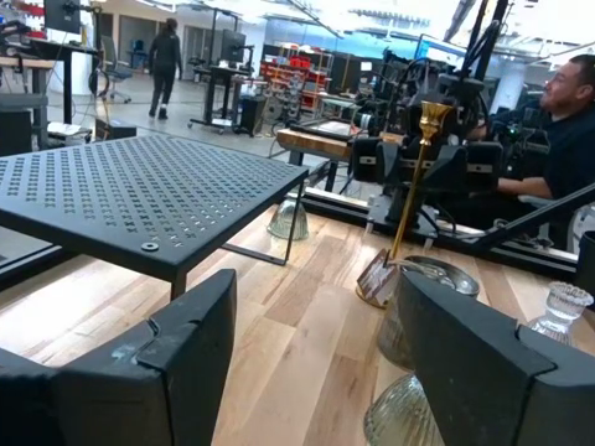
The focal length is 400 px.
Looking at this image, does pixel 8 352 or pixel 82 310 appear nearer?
pixel 8 352

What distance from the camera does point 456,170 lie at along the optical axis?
0.51 metres

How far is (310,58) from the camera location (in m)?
4.16

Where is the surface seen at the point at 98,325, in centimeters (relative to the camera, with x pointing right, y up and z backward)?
(-18.4, -9.5, -36.2)

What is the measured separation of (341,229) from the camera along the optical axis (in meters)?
0.74

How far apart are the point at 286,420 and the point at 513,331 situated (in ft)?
0.89

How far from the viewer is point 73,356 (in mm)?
320

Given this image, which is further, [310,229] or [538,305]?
[310,229]

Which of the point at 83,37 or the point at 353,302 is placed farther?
the point at 83,37

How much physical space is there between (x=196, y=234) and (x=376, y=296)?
21.7 cm

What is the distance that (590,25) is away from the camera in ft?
11.74

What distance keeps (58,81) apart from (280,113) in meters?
2.18

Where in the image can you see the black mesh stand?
(119, 186)

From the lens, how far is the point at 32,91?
332.4cm

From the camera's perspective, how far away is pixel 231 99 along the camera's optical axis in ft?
15.22

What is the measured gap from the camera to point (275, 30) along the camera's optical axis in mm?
4200

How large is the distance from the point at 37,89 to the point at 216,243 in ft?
12.82

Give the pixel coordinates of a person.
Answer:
(578, 124)

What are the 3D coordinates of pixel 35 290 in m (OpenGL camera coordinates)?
(-0.264, -0.068, -0.391)
